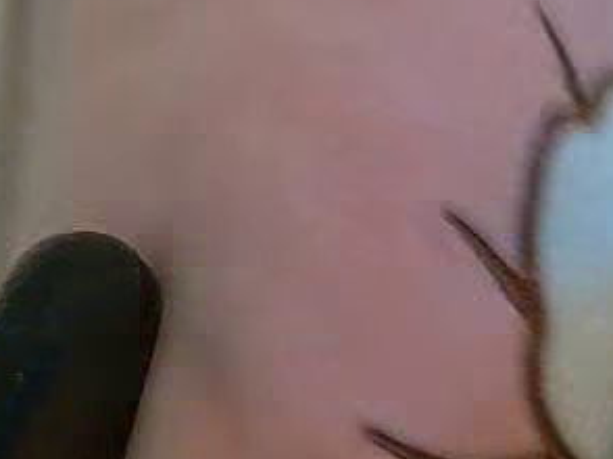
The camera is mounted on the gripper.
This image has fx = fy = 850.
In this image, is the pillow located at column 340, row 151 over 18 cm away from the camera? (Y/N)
N

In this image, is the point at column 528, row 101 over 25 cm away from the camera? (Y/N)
N

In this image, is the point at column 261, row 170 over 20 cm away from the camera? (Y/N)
N

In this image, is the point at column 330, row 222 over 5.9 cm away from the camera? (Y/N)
Y

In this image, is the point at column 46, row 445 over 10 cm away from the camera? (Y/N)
N

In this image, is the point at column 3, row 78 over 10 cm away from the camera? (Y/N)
Y

